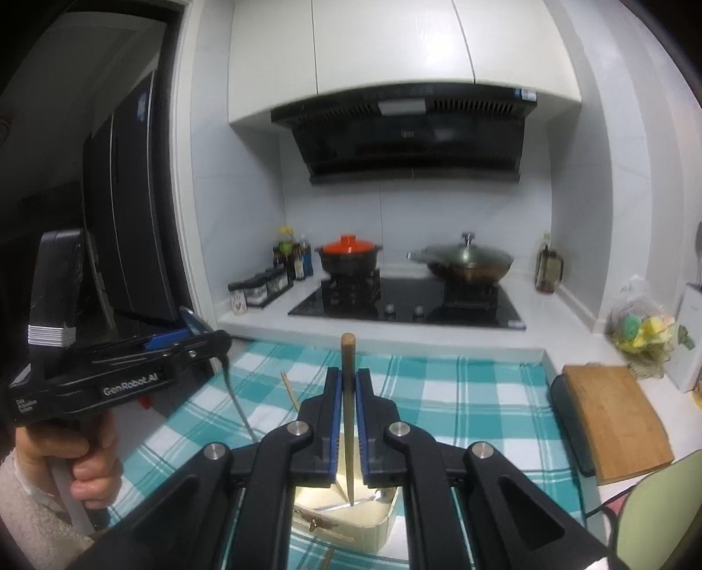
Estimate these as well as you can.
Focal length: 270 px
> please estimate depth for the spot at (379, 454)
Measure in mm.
Estimated at 70 millimeters.
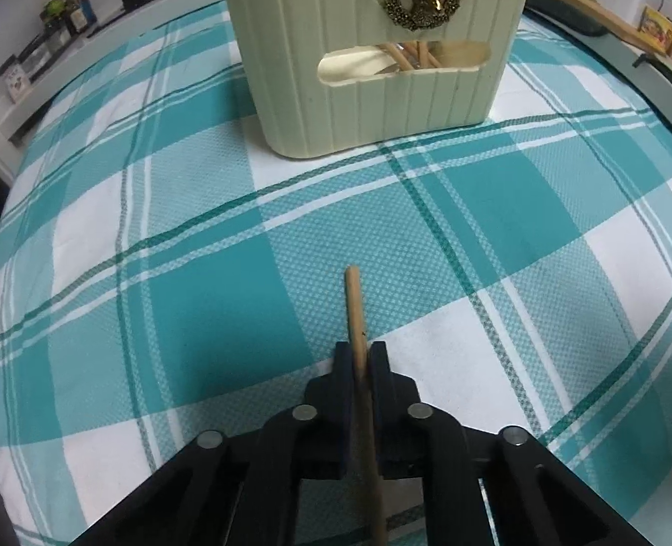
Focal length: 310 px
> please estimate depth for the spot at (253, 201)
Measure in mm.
Estimated at 159 millimeters.
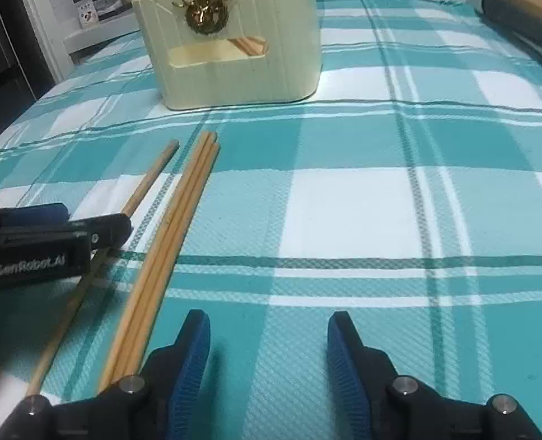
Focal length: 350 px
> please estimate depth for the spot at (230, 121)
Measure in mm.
Estimated at 289 millimeters.
